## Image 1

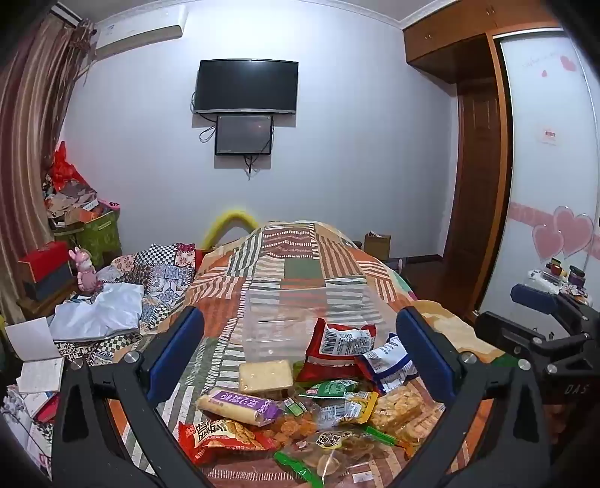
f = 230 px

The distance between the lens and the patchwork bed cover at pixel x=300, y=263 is 27.8in.
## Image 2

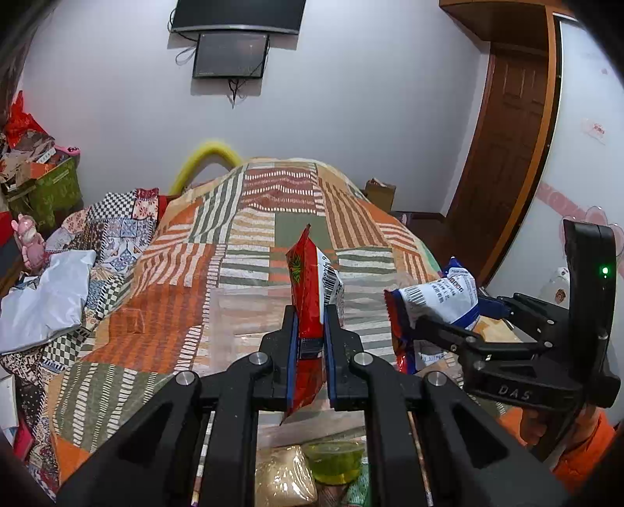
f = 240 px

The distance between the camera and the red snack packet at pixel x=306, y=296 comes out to 4.5in.
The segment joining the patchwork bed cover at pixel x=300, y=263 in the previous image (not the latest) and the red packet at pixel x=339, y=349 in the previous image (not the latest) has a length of 17.5in.
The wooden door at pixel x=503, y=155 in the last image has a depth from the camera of 55.6in.
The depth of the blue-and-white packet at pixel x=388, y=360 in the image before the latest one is 10.6in.
